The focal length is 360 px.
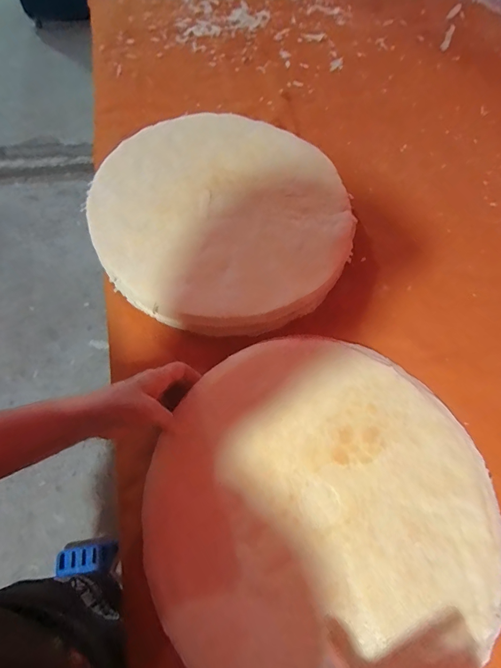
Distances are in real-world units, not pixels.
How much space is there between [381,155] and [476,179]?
0.175 metres

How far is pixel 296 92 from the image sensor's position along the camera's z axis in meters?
0.709

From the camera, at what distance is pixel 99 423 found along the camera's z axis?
332 mm

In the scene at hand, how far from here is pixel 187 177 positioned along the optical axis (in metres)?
0.544

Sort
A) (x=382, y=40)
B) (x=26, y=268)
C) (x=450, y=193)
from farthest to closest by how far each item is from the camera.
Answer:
(x=26, y=268), (x=382, y=40), (x=450, y=193)

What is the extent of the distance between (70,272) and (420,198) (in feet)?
4.421

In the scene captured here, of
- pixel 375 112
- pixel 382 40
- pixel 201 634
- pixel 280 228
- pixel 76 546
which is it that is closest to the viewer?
pixel 201 634

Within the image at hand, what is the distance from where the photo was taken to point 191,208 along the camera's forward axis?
52.2cm

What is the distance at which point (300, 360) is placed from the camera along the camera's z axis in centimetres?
45.5

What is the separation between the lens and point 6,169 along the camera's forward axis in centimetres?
163.2

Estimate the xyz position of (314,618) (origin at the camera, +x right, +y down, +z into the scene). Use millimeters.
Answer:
(63, 283, 358)

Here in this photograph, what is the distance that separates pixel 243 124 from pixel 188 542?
2.028 ft

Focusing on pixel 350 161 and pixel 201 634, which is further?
pixel 350 161

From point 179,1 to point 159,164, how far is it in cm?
56.5

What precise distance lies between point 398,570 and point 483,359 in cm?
30.6

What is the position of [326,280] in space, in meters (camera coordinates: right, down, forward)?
(0.103, -0.073, 0.491)

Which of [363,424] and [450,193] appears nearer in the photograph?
[363,424]

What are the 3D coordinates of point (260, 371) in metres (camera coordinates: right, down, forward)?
(0.012, 0.045, 0.437)

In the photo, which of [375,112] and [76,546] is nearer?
[375,112]

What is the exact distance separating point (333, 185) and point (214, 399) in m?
0.377

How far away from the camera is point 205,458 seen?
397 millimetres

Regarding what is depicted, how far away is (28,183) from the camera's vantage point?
5.378 ft

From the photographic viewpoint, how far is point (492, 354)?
516mm
